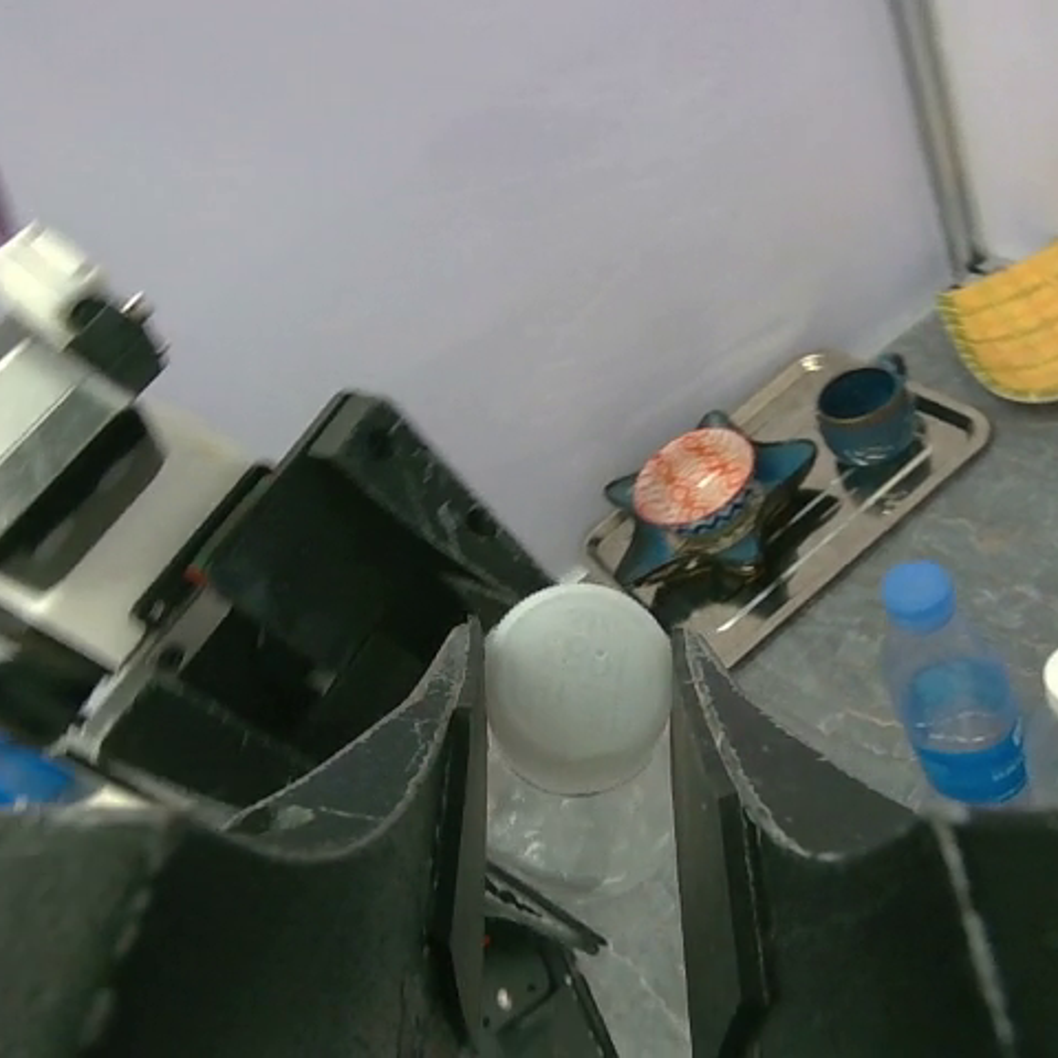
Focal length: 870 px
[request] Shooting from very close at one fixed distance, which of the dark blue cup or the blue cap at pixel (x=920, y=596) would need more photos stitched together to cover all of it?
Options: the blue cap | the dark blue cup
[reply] the dark blue cup
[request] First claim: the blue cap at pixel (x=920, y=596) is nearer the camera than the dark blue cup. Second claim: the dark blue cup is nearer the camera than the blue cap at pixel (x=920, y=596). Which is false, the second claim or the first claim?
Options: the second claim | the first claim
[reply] the second claim
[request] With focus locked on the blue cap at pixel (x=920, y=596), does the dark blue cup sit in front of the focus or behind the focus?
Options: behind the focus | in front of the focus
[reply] behind the focus
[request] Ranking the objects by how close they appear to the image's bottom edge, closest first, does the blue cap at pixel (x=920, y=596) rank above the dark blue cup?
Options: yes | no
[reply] yes
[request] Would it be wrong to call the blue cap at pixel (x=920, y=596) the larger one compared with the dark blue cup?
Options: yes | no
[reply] yes
